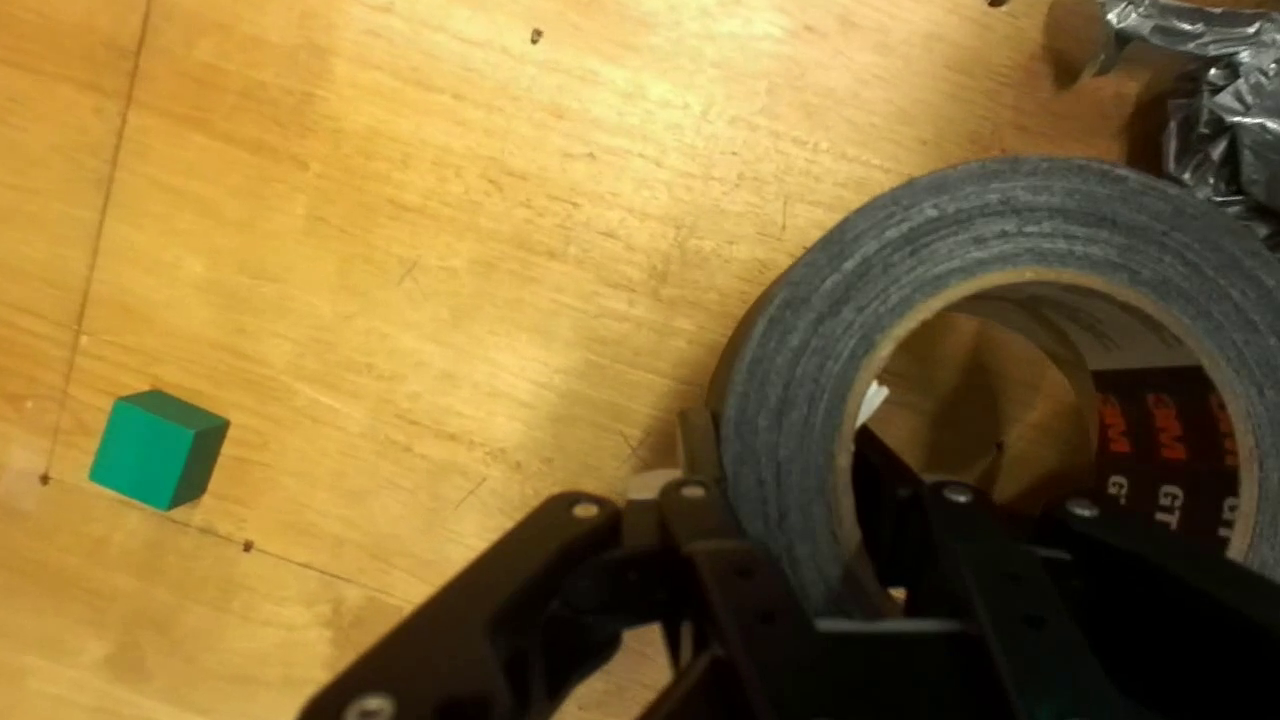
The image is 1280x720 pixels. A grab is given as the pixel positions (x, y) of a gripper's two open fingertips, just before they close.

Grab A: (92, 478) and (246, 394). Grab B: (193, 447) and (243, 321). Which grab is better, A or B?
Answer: A

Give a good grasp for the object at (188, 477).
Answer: [[81, 408], [271, 460]]

